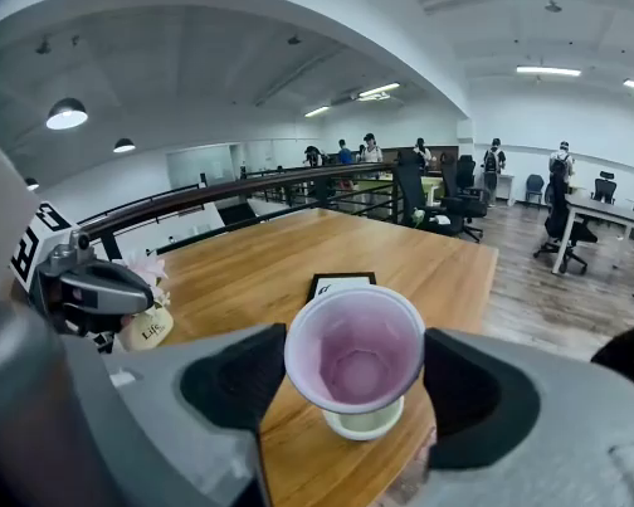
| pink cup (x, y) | column 356, row 360 |
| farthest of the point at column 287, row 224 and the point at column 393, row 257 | The point at column 287, row 224 |
